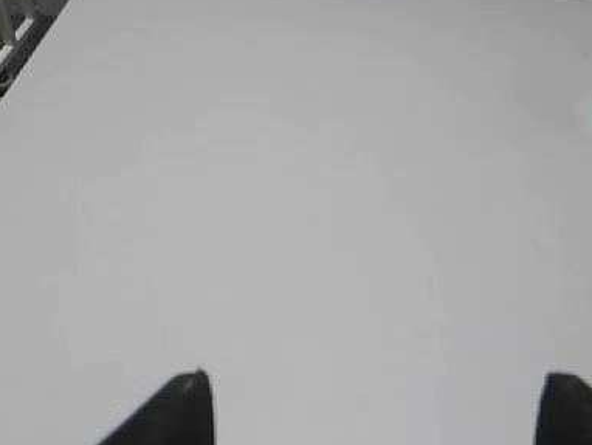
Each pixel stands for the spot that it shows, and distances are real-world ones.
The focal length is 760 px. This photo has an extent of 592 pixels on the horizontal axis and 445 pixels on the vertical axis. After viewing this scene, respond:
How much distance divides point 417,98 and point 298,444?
29.4 centimetres

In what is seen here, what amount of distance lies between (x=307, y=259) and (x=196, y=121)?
154 mm

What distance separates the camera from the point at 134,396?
400 mm

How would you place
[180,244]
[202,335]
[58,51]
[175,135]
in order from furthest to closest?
[58,51], [175,135], [180,244], [202,335]

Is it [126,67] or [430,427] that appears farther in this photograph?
[126,67]

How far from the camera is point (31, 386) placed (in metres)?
0.405

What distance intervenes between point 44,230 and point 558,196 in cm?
32.9

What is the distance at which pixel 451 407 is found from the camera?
389mm

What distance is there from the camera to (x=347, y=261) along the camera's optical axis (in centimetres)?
46.0

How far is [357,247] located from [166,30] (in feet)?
0.918

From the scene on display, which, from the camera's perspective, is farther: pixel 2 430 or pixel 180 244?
pixel 180 244

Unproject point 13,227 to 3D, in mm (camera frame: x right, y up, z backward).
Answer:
(-172, -3, -485)

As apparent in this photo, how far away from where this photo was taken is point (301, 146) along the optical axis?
1.751 feet

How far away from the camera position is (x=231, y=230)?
0.479m

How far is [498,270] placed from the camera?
0.451m

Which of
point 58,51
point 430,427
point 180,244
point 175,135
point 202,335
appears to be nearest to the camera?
point 430,427

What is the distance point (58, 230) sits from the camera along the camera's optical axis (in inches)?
18.98

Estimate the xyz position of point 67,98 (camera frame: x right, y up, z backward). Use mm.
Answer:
(-165, 90, -574)

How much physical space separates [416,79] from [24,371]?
346mm

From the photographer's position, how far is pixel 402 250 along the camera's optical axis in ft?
1.524

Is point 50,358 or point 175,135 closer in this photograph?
point 50,358

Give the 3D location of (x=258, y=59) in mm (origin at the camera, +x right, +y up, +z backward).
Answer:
(-29, 128, -607)

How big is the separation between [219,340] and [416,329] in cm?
10.9
